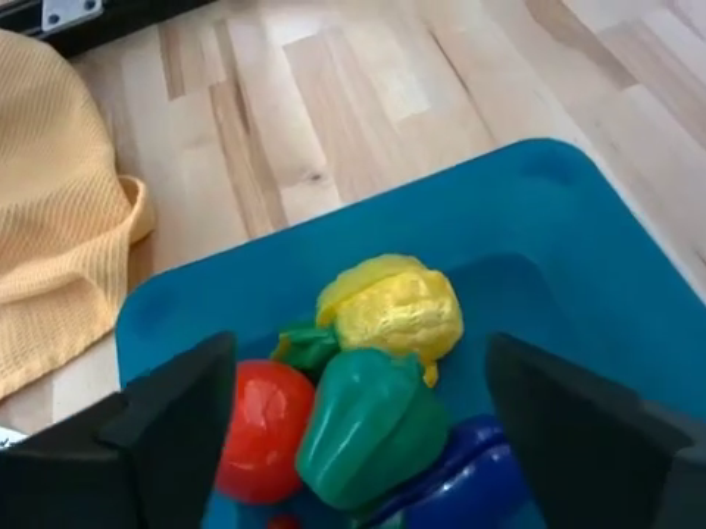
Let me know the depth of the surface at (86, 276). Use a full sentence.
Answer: Looking through the camera, the surface at (86, 276) is about 23.9 cm away.
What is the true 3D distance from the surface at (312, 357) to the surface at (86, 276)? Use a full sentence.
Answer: The segment joining the surface at (312, 357) and the surface at (86, 276) has a length of 13.7 cm.
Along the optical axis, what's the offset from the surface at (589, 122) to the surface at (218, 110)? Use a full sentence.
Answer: The range offset of the surface at (218, 110) beyond the surface at (589, 122) is 5.1 cm.
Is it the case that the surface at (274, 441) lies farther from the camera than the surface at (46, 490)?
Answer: yep
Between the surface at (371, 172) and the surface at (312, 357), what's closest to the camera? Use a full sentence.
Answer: In the depth comparison of the surface at (371, 172) and the surface at (312, 357), the closer one is the surface at (312, 357).
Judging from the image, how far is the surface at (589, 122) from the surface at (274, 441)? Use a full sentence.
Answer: The 3D distance between the surface at (589, 122) and the surface at (274, 441) comes to 24.4 cm.
